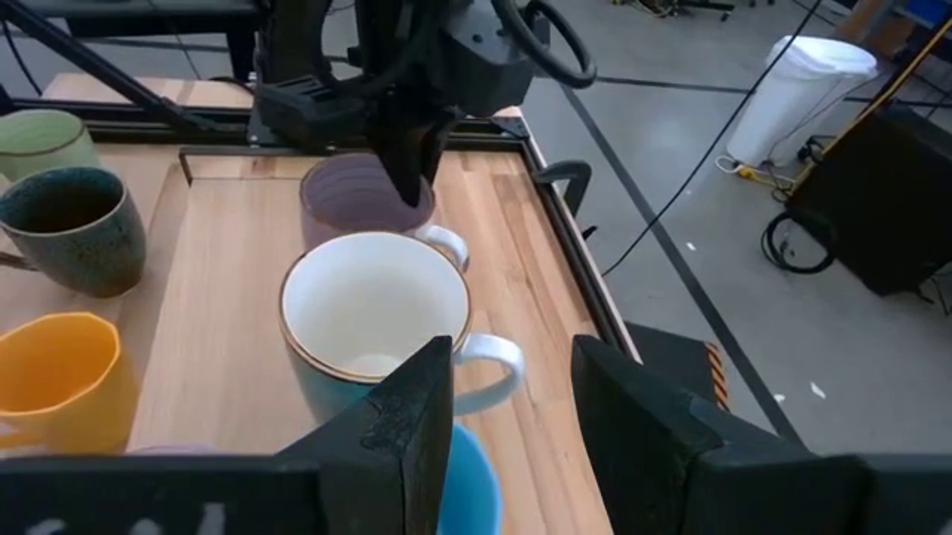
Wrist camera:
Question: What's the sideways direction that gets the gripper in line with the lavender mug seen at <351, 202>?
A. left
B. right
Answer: A

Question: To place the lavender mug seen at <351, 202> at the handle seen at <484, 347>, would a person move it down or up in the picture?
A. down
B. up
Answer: A

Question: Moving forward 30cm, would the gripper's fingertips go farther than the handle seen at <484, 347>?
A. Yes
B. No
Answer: A

